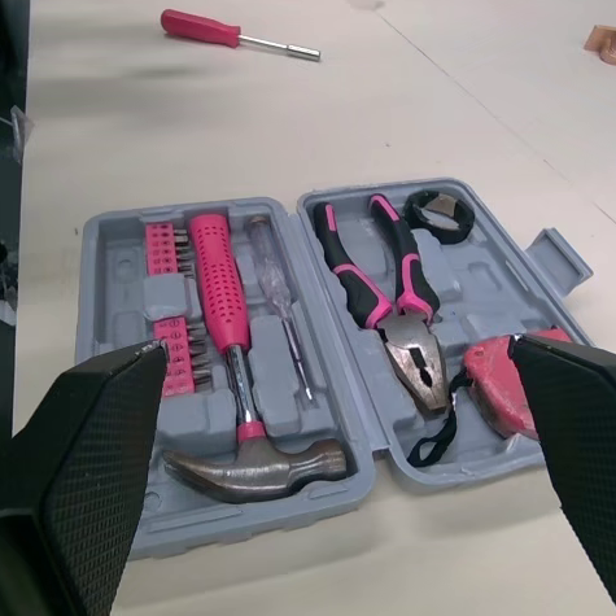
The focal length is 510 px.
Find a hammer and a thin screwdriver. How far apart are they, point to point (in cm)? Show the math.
Hammer: pixel (263, 473), depth ≈ 20.6 cm
Thin screwdriver: pixel (179, 25), depth ≈ 52.3 cm
Difference across the image ≈ 37.3 cm
Depth difference = 52.3 - 20.6 = 31.7 cm
Straight-line distance = √(difference across the image² + depth difference²) = √(37.3² + 31.7²) = 49.0 cm
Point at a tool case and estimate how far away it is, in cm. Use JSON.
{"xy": [497, 288], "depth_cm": 29.0}
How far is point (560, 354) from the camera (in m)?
0.082
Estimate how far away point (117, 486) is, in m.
0.075
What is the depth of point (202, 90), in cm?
46.2
